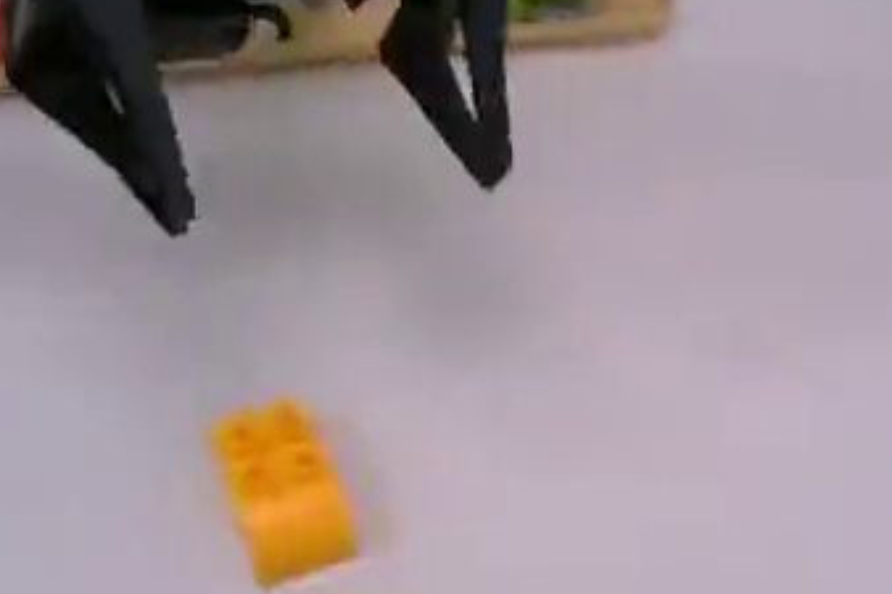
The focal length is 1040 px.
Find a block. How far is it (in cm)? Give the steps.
Pixel: (291, 505)
Edges: (256, 410), (314, 572)
Apparent size = √((314 − 256)² + (572 − 410)²) = 172 px
True size ≈ 5.6 cm
Depth = focal length × true size ÷ apparent size = 1040 × 5.6 ÷ 172 = 33.9 cm
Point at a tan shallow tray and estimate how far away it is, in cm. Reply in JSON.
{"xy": [632, 9], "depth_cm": 57.1}
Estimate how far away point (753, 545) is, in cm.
34.4
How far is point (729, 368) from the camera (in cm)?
39.8
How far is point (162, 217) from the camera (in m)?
0.256
